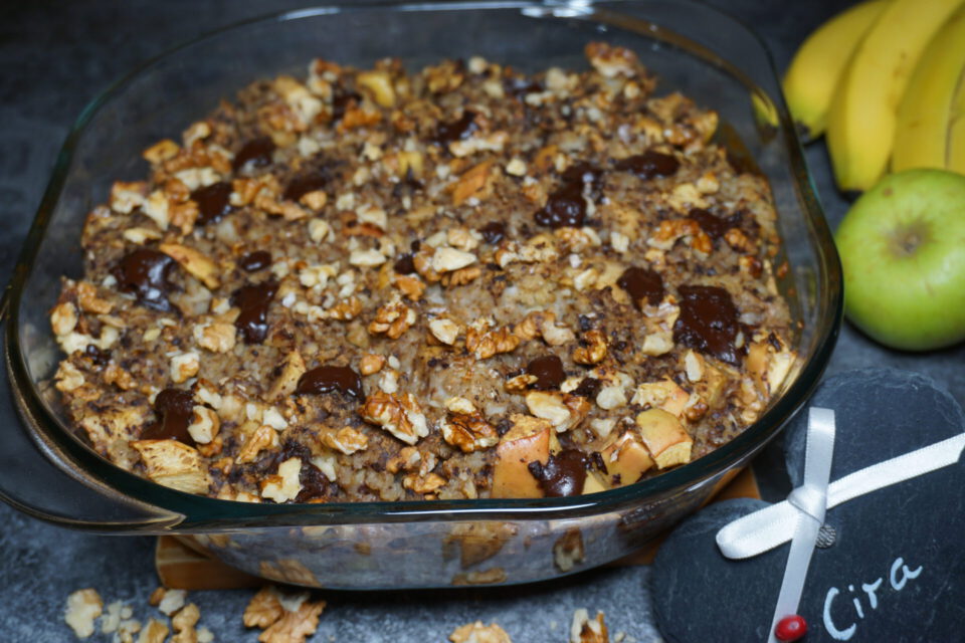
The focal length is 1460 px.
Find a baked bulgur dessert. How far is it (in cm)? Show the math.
Location: (428, 289)
Opposite edges: (51, 319), (775, 254)
Span in pixels = sqrt((775 - 51)**2 + (319 - 254)**2) = 727 px
True span ~ 22.4 cm
Distance = focal length * true span / span in pixels = 1460 * 22.4 / 727 = 45.0 cm
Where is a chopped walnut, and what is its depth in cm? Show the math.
Location: (396, 415)
Opposite edges: (365, 400), (428, 432)
Span in pixels = sqrt((428 - 365)**2 + (432 - 400)**2) = 71 px
True span ~ 2.0 cm
Distance = focal length * true span / span in pixels = 1460 * 2.0 / 71 = 41.1 cm
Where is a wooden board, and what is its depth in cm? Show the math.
Location: (224, 579)
Opposite edges: (159, 574), (757, 493)
Span in pixels = sqrt((757 - 159)**2 + (574 - 493)**2) = 603 px
True span ~ 18.6 cm
Distance = focal length * true span / span in pixels = 1460 * 18.6 / 603 = 45.0 cm
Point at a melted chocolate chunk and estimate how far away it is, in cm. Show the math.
Location: (708, 322)
Opposite edges: (688, 285), (734, 365)
Span in pixels = sqrt((734 - 688)**2 + (365 - 285)**2) = 92 px
True span ~ 2.8 cm
Distance = focal length * true span / span in pixels = 1460 * 2.8 / 92 = 44.4 cm
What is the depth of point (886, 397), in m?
0.432
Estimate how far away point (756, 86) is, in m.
0.504
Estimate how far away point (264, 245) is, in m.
0.469
